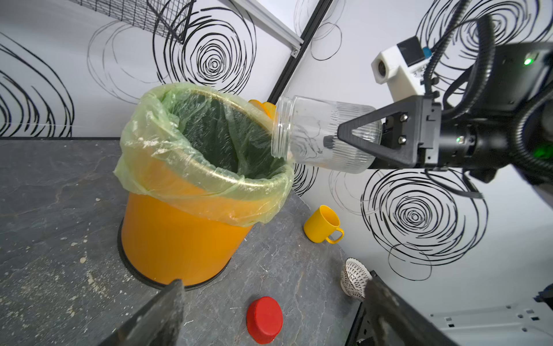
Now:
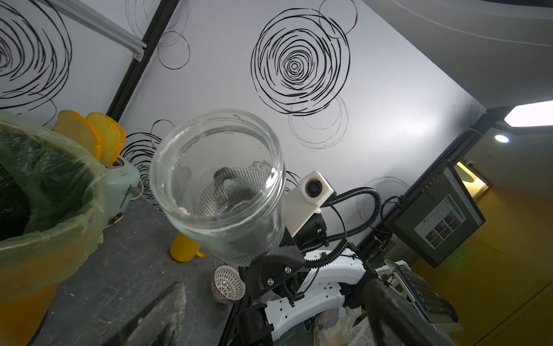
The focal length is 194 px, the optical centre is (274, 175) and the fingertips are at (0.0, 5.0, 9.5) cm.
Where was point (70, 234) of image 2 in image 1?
[280, 186]
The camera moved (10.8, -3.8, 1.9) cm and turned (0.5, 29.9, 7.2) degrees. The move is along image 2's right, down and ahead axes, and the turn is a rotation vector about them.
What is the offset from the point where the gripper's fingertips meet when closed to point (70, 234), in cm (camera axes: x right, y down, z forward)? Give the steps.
Match in image 1: (280, 186)
Lens distortion: small
Without the rotation = (280, 186) rotated by (-0.5, -29.9, -7.2) degrees = (172, 195)
Shift in x = 172 - 70 = 102 px
Pixels from centre = 172 - 274 = -102 px
Depth = (focal length * move right - pixels from centre * move ahead) / shift = (194 * 10.8 - (-102) * 1.9) / 102 = (2095.2 - (-193.8)) / 102 = 2289 / 102 = 22.4 cm
Right of the camera ~ -23.7 cm
Down from the camera ~ 6.4 cm
From the fingertips = (right, down, depth) - fingertips = (-23.7, 6.4, 22.4) - (0.0, 5.0, 9.5) = (-23.7, 1.4, 12.9) cm
Is that point where the fingertips would close? no
